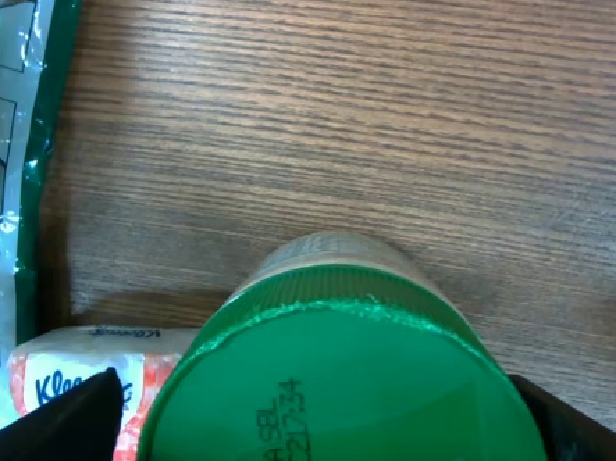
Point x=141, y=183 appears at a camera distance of 0.152 meters.
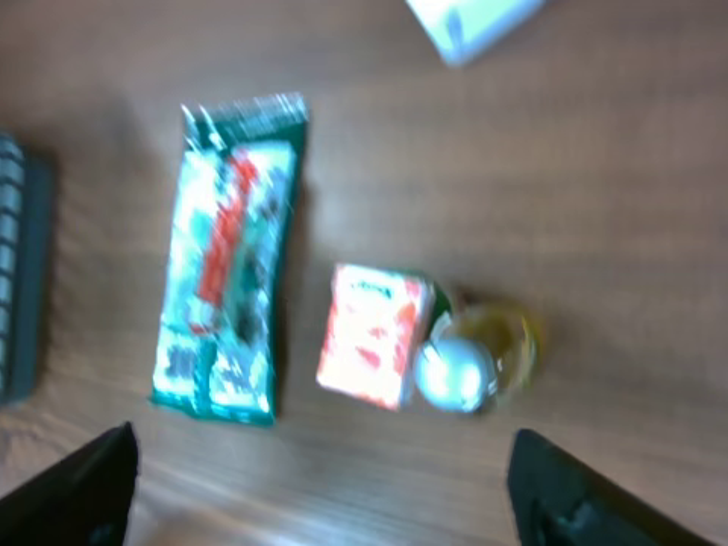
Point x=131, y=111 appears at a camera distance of 0.549 meters.
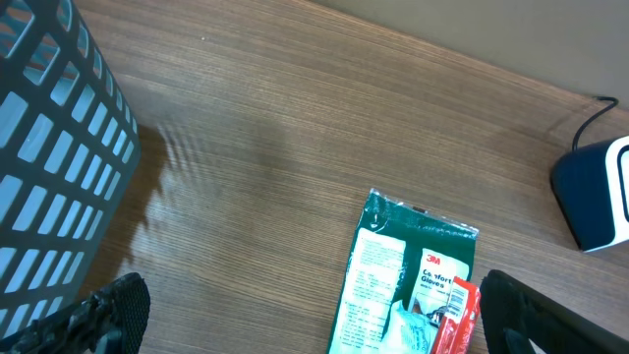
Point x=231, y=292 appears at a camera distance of 0.316 meters.
